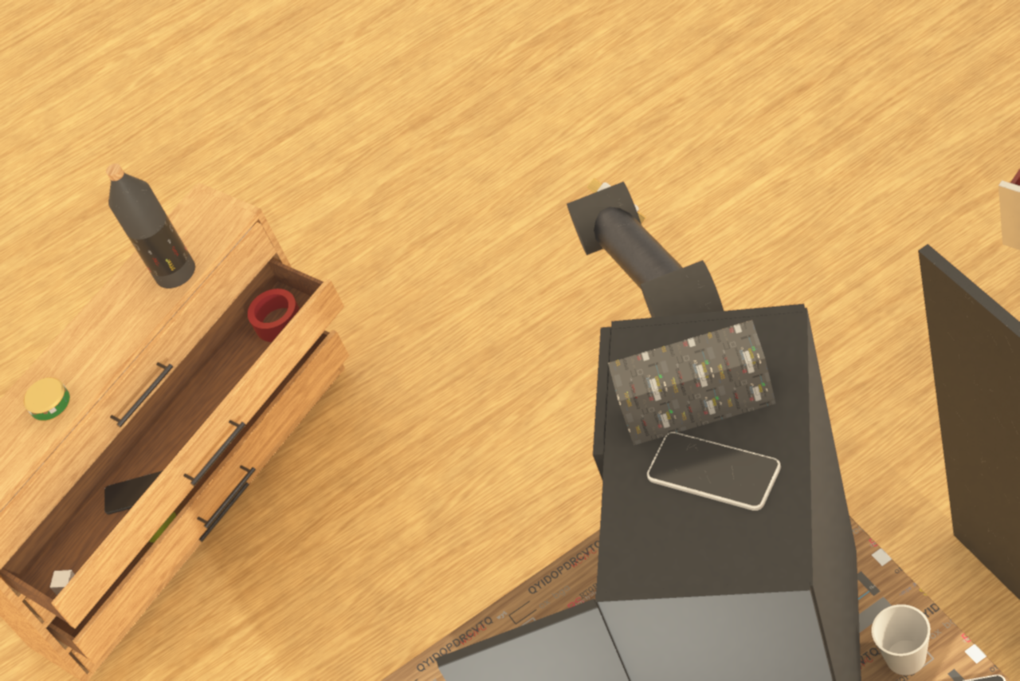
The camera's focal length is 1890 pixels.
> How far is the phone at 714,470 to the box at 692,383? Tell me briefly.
Somewhere around 0.4 feet.
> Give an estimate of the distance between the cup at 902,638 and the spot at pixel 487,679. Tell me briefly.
Around 2.5 feet.
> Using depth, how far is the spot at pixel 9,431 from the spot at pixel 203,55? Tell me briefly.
They're about 5.6 feet apart.
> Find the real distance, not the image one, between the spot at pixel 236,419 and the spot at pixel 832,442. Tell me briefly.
About 5.1 feet.
